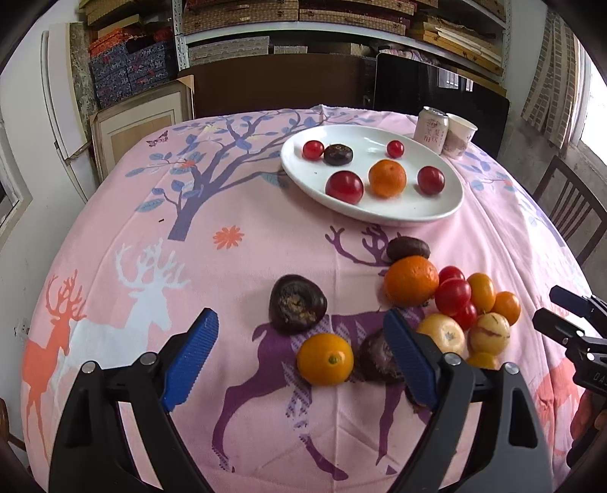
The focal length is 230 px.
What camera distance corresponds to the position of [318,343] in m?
0.133

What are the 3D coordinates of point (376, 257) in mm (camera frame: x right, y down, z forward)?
(73, 7, 215)

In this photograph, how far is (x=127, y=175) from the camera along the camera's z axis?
0.319 meters

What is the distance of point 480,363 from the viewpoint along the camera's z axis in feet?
0.382

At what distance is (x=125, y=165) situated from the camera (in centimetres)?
34.7

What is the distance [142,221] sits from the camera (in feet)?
0.795

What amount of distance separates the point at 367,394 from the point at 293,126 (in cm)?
45.8

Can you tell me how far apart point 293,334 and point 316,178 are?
0.658 ft

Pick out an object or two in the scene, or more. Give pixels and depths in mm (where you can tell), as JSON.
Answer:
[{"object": "plate", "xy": [436, 212]}, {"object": "small orange fruit", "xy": [325, 359], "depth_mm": 124}]

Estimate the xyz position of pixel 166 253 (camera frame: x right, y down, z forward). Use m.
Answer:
(-0.137, 0.004, 0.212)

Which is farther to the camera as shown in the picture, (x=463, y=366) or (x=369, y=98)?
(x=369, y=98)

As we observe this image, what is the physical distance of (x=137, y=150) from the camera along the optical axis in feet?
1.303

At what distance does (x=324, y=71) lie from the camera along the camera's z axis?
2.771 feet

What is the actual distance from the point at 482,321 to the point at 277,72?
114.0 centimetres

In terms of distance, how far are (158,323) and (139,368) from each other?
0.405 feet

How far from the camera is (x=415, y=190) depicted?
0.930 feet

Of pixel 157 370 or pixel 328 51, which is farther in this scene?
pixel 328 51

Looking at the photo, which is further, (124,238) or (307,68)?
(307,68)
